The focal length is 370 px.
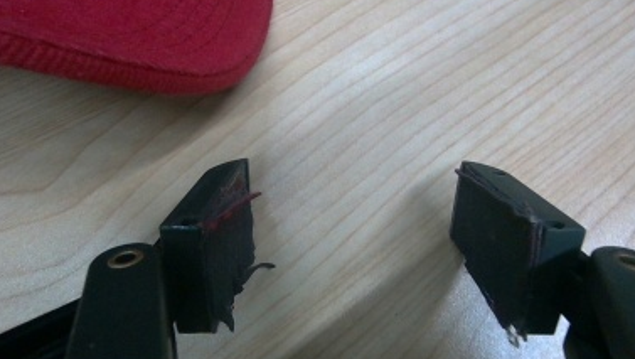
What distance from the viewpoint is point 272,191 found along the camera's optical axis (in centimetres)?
11.1

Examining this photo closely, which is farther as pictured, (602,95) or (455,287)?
(602,95)

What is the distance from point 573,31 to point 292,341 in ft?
0.488

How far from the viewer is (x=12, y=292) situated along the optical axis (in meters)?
0.101

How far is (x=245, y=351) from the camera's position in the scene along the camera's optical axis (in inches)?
3.83

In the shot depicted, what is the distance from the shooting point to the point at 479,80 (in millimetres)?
128

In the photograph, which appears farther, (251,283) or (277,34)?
(277,34)

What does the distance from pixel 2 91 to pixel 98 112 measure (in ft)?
0.116

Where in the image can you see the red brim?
(122, 29)

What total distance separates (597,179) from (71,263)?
163mm

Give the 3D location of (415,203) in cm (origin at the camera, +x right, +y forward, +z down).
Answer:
(3.0, 11.2, 0.7)

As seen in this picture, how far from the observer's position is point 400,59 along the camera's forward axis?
131mm

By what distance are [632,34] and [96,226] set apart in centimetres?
19.9

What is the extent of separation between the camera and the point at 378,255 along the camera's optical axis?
0.351ft

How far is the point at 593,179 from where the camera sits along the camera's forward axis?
0.381 ft

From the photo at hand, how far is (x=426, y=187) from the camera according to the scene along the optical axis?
4.50 inches

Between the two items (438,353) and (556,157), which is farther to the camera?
(556,157)

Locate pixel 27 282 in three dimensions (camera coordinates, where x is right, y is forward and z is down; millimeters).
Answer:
(-81, 102, 29)
